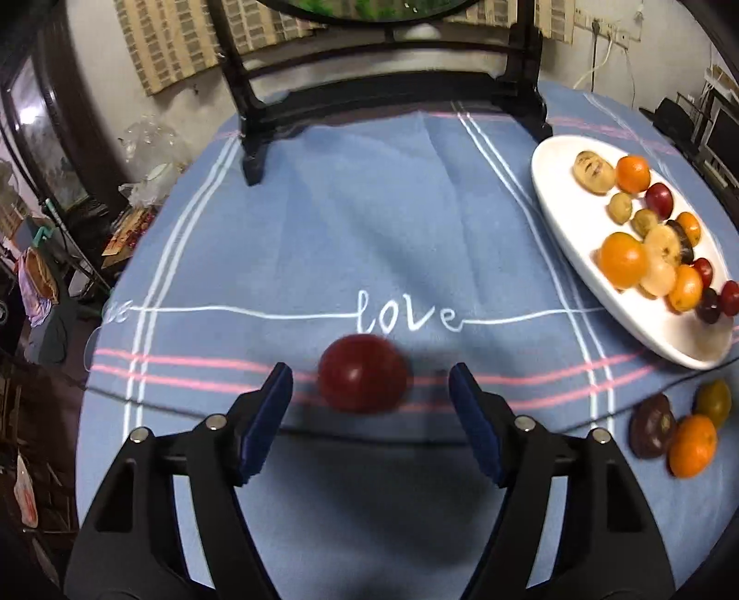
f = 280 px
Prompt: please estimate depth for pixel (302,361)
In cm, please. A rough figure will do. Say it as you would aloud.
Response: Fifteen centimetres

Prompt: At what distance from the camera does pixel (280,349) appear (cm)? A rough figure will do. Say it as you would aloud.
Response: Fifteen centimetres

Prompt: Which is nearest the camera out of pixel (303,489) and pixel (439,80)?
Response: Pixel (303,489)

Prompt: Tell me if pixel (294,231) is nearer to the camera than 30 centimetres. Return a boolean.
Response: True

